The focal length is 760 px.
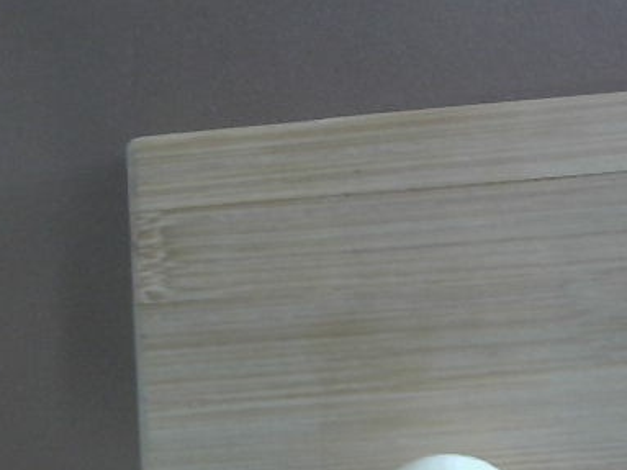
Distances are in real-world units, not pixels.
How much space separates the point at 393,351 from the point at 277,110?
73 millimetres

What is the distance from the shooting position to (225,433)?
0.189m

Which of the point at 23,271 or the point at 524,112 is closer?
the point at 524,112

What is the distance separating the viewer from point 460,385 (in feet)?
0.593

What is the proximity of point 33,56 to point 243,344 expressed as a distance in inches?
4.04

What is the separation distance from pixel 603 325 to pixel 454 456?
0.155ft

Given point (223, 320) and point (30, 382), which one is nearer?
point (223, 320)

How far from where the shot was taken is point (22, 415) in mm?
215

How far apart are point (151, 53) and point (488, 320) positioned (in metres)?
0.117

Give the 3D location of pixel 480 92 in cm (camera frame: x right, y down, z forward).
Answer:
(4.5, -3.8, 19.9)

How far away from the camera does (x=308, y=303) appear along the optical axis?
0.614 feet

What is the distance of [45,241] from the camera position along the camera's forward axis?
21.6 centimetres

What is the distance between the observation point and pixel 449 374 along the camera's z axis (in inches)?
7.14

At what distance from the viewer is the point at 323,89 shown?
206 millimetres

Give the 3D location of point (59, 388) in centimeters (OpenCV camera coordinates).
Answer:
(-6.7, 4.1, 21.3)

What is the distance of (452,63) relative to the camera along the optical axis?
0.201 metres

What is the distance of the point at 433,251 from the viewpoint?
0.601 feet

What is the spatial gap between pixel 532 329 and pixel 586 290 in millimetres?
16

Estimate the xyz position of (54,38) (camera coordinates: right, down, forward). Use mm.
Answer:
(-72, -55, 219)

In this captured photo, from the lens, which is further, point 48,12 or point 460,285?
point 48,12

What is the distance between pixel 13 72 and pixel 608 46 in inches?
6.46
